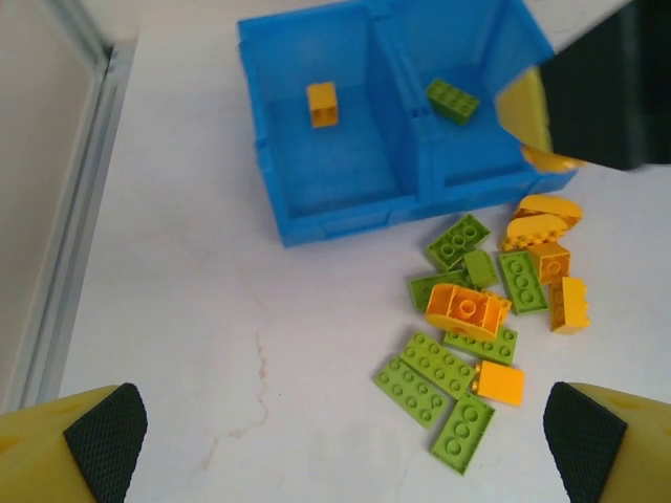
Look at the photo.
From the camera's view, which way, left or right, would the lime green brick located at x=467, y=233 need to slide to meet the gripper? -> left
If the gripper's shell got scuffed by the green lego located at x=399, y=381, which side, left or right in the camera's view, would the scuff least likely be on? -> left
